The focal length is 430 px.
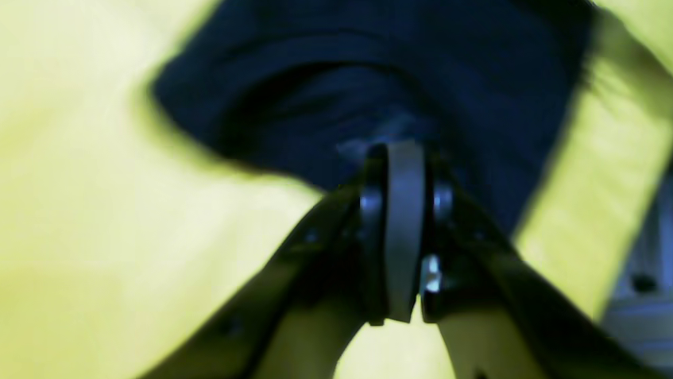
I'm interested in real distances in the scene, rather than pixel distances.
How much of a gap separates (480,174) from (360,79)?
9.3 centimetres

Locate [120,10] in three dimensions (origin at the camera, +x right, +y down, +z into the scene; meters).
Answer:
(-0.101, -0.085, 0.221)

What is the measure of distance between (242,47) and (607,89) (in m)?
0.286

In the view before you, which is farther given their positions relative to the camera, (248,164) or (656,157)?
(656,157)

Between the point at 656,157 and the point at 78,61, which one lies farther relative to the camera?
the point at 656,157

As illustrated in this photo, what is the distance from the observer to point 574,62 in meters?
0.327

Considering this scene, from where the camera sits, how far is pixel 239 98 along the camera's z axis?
22.5 centimetres

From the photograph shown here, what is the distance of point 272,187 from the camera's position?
213mm

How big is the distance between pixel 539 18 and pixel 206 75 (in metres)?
0.268

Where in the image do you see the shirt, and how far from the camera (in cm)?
[398, 25], 27.9 cm

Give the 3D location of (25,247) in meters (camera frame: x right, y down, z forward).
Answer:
(-0.116, 0.022, 0.180)

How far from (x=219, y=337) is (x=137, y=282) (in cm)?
13.8

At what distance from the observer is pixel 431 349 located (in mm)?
205

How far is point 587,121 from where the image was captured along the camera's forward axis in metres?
0.306

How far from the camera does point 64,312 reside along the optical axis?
0.177 m

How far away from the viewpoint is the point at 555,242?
256 mm

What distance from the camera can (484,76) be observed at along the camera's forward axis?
0.293 metres
